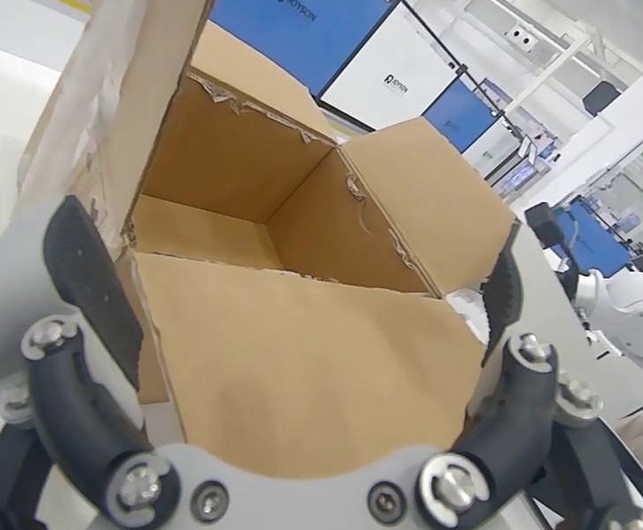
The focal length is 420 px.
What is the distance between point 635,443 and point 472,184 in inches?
92.59

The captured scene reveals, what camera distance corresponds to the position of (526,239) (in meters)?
0.115

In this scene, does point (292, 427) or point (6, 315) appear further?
point (292, 427)

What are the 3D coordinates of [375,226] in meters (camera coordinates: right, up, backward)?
(0.058, 0.042, -0.458)

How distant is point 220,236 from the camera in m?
0.491

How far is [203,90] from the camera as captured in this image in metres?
0.369

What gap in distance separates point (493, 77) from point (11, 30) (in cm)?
627.9

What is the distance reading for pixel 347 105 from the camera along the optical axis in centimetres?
372.9

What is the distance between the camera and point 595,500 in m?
0.075

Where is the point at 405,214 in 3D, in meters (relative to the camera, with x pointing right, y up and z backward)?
(0.090, 0.055, -0.453)

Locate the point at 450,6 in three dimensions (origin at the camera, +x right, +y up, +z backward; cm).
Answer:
(198.6, 392.8, -598.8)

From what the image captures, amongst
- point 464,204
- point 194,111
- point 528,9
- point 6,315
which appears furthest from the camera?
point 528,9

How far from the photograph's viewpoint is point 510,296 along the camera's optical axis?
0.328 ft

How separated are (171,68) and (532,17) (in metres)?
7.299

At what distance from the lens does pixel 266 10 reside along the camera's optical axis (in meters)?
2.591

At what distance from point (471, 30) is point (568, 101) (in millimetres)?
1765

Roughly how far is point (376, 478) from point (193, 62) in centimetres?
38.3

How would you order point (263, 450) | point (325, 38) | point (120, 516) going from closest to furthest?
point (120, 516), point (263, 450), point (325, 38)

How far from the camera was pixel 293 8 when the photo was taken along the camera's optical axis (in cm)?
267.2

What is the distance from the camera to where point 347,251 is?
0.478 metres

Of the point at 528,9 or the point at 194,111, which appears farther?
the point at 528,9

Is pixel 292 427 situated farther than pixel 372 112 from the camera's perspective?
No

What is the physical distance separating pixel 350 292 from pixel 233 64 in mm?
291
